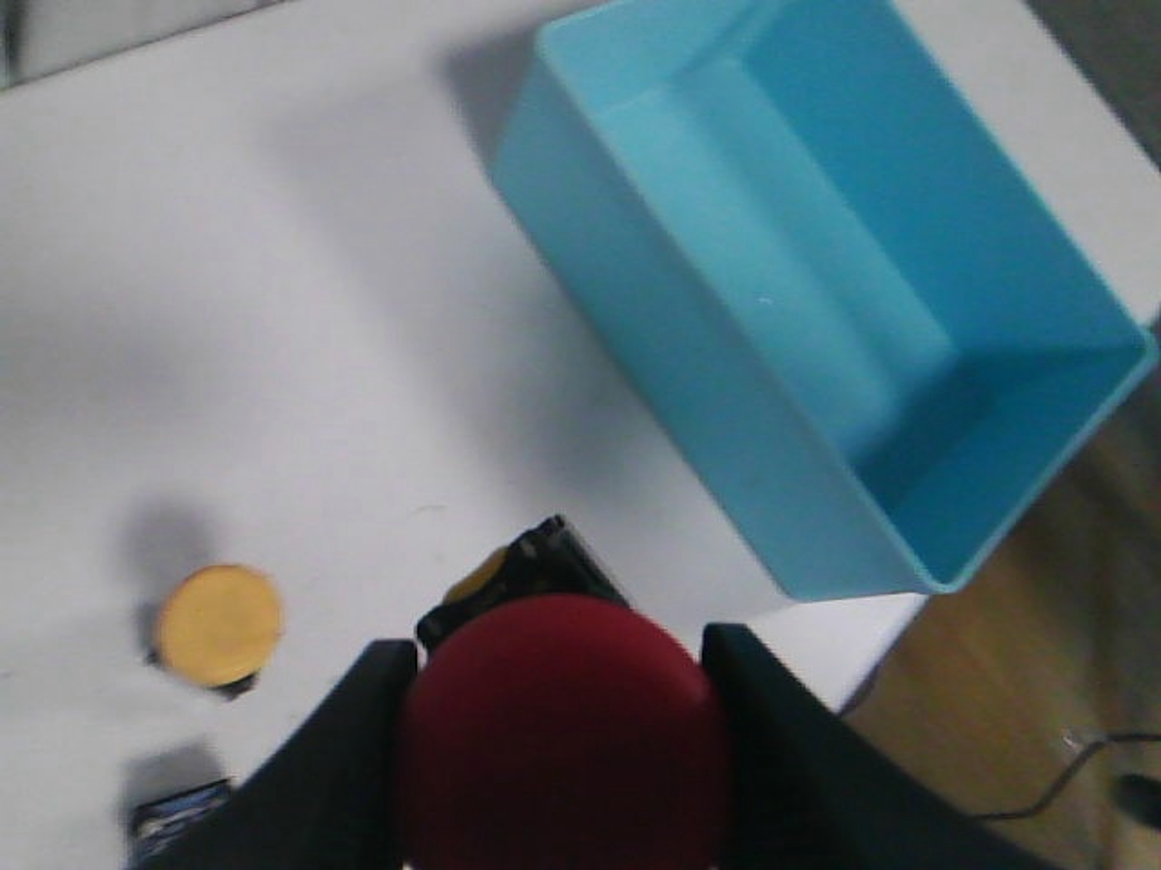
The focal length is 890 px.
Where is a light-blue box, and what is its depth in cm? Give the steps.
Pixel: (857, 318)
Endpoints: (642, 392), (984, 127)
Size in pixels = √((984 - 642)² + (392 - 127)²) = 433 px
Real size ≈ 25.1 cm
Distance = focal length × real size / size in pixels = 890 × 25.1 / 433 = 51.6 cm
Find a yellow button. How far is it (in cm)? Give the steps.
Pixel: (220, 624)
Endpoints: (169, 599), (272, 650)
Size in pixels = √((272 - 169)² + (650 - 599)²) = 115 px
Real size ≈ 3.6 cm
Distance = focal length × real size / size in pixels = 890 × 3.6 / 115 = 27.9 cm
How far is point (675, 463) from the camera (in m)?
0.475
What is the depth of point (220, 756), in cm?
34.7
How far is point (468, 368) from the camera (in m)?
0.440
